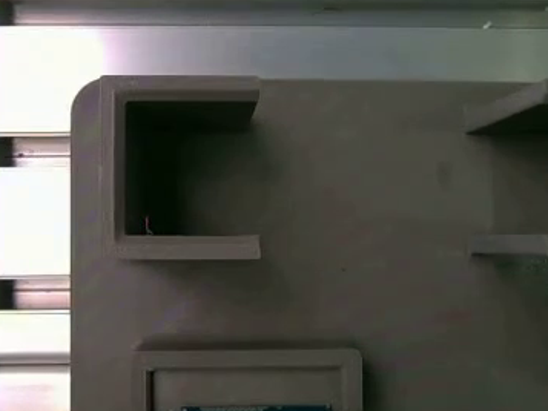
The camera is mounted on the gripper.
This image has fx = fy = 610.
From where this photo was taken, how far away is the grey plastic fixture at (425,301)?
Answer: The depth is 16.9 cm.
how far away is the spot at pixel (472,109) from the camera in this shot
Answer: Roughly 17.0 cm.
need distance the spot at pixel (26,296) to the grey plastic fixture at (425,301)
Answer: 11.1 cm
